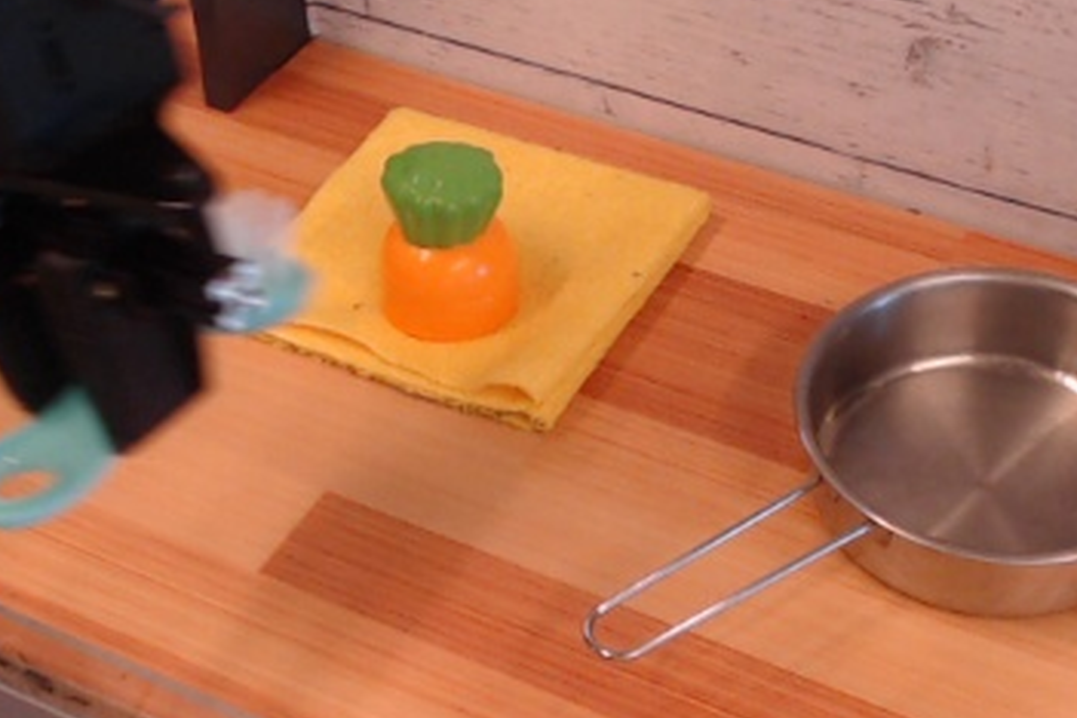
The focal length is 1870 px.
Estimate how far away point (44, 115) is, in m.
0.345
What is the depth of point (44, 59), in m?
0.342
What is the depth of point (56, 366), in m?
0.401
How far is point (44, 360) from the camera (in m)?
0.398
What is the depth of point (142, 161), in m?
0.340
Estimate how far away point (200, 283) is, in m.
0.342
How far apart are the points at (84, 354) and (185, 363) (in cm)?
2.5
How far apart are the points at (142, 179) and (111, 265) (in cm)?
2.4
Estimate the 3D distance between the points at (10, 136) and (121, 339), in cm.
4.3
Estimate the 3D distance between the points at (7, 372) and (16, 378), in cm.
0.3
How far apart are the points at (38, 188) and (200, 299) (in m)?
0.055
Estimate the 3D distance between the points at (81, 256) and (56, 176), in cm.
1.5
